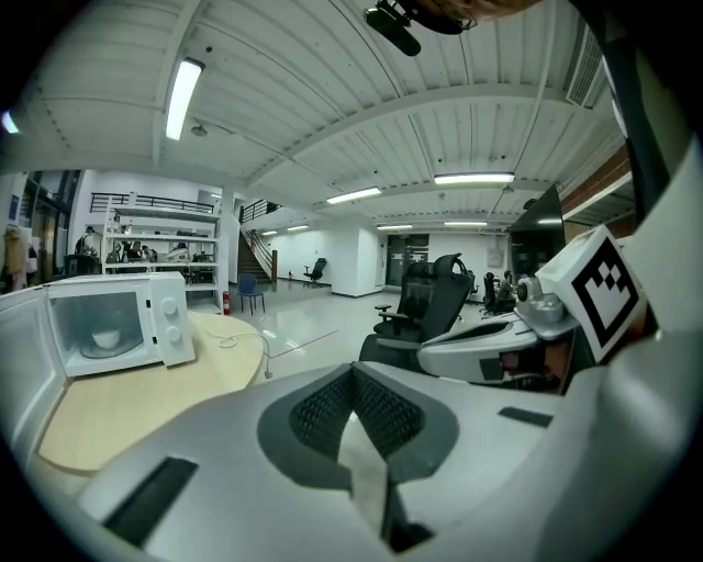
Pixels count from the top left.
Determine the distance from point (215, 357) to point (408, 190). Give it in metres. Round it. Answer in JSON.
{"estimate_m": 4.07}

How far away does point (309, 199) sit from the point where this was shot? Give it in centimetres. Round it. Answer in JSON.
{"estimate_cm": 442}

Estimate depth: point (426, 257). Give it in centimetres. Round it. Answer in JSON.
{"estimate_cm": 537}

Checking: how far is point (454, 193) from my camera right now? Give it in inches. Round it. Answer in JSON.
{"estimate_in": 129}

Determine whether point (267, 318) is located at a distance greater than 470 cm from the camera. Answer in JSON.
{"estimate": false}

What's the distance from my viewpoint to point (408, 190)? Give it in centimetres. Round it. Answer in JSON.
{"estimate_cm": 331}

